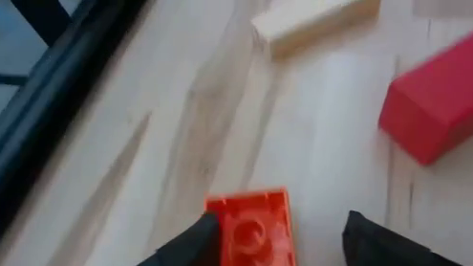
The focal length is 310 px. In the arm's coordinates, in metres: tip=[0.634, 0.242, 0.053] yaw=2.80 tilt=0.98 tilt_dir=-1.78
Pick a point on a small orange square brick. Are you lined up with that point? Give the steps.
Small orange square brick: pixel (251, 237)
Going straight down, the gripper lands at: (281, 233)
Offset right in the picture ≈ -0.011 m
Offset up in the picture ≈ -0.002 m
Picture right, in the arm's axes = (cos(yaw), sin(yaw)) = (cos(2.80), sin(2.80)) = (-0.942, 0.335)
Picture up, in the arm's axes = (-sin(yaw), cos(yaw)) = (-0.335, -0.942)
Move = offset right × picture right + offset up × picture up = -0.011 × (-0.942, 0.335) + (-0.002) × (-0.335, -0.942) = (0.011, -0.002) m
New position = tip + move = (0.634, 0.242) + (0.011, -0.002) = (0.645, 0.240) m
Length of the move = √(0.011² + (-0.002)²) = 0.011 m
Lined up (within 0.02 m)? 0.011 < 0.02, so yes
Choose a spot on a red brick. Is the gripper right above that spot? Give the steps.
Red brick: pixel (465, 86)
Going straight down, the gripper lands at: (281, 233)
Offset right in the picture ≈ 0.075 m
Offset up in the picture ≈ 0.048 m
Picture right, in the arm's axes = (cos(yaw), sin(yaw)) = (cos(2.80), sin(2.80)) = (-0.942, 0.335)
Picture up, in the arm's axes = (-sin(yaw), cos(yaw)) = (-0.335, -0.942)
Move = offset right × picture right + offset up × picture up = 0.075 × (-0.942, 0.335) + 0.048 × (-0.335, -0.942) = (-0.087, -0.020) m
New position = tip + move = (0.634, 0.242) + (-0.087, -0.020) = (0.547, 0.222) m
Length of the move = √((-0.087)² + (-0.020)²) = 0.089 m
Lined up (within 0.02 m)? 0.089 ≥ 0.02, so no
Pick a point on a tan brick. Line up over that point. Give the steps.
Tan brick: pixel (311, 22)
Going straight down, the gripper lands at: (281, 233)
Offset right in the picture ≈ 0.025 m
Offset up in the picture ≈ 0.124 m
Picture right, in the arm's axes = (cos(yaw), sin(yaw)) = (cos(2.80), sin(2.80)) = (-0.942, 0.335)
Picture up, in the arm's axes = (-sin(yaw), cos(yaw)) = (-0.335, -0.942)
Move = offset right × picture right + offset up × picture up = 0.025 × (-0.942, 0.335) + 0.124 × (-0.335, -0.942) = (-0.065, -0.108) m
New position = tip + move = (0.634, 0.242) + (-0.065, -0.108) = (0.569, 0.134) m
Length of the move = √((-0.065)² + (-0.108)²) = 0.126 m
Lined up to begin with (within 0.02 m)? 0.126 ≥ 0.02, so no
